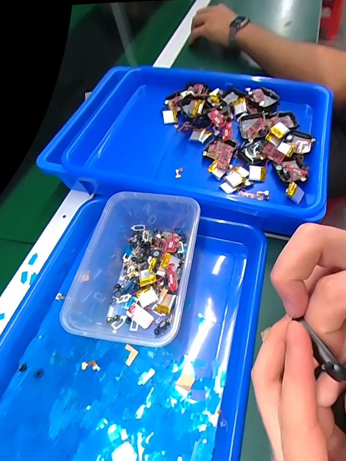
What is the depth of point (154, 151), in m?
0.37
